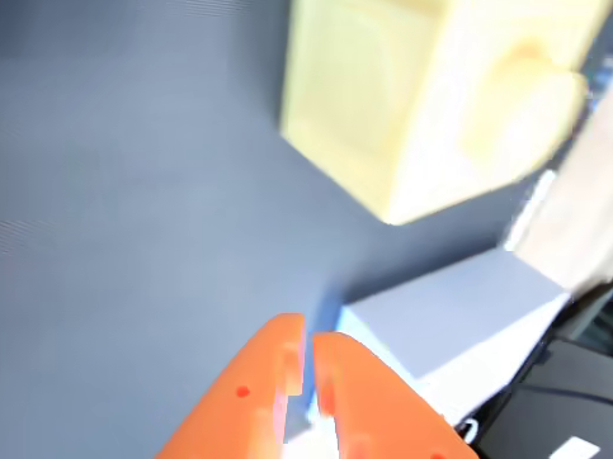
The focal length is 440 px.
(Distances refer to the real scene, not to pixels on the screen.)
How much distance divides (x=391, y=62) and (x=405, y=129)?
2.2 cm

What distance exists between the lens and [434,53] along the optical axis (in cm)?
12.5

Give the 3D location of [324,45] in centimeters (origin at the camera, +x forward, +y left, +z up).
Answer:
(15.8, -0.7, 6.8)

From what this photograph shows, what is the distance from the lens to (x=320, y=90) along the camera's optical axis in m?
0.167

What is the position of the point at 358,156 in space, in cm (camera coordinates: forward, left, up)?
(16.1, -1.9, 2.7)

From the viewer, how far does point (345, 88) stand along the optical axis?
155 millimetres

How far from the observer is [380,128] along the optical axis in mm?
148

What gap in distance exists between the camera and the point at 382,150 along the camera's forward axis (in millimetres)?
150

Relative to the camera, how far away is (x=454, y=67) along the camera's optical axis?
0.428 ft

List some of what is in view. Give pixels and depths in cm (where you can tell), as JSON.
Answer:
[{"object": "box", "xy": [462, 308]}, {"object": "yellow block", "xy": [434, 86], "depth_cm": 13.0}]

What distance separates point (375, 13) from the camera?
0.137 meters

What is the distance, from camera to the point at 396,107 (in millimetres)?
140
